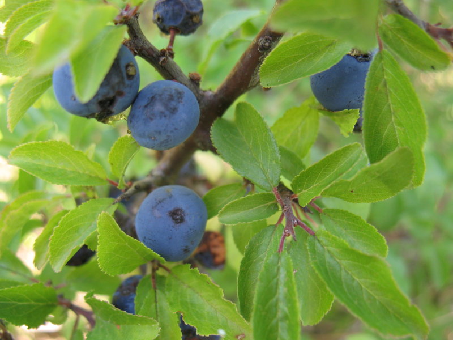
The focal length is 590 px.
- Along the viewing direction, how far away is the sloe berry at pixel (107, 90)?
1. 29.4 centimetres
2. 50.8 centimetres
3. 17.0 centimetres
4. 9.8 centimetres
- 4
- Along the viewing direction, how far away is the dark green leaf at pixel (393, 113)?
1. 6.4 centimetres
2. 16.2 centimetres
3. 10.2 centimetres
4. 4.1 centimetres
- 3
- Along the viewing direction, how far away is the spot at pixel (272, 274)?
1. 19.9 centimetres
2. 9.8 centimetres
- 2
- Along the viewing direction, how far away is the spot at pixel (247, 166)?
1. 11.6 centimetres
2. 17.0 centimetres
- 1
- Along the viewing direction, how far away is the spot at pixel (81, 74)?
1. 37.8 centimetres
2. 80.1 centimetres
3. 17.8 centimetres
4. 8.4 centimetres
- 4
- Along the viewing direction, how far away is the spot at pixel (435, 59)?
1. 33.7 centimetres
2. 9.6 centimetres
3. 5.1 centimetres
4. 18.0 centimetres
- 2
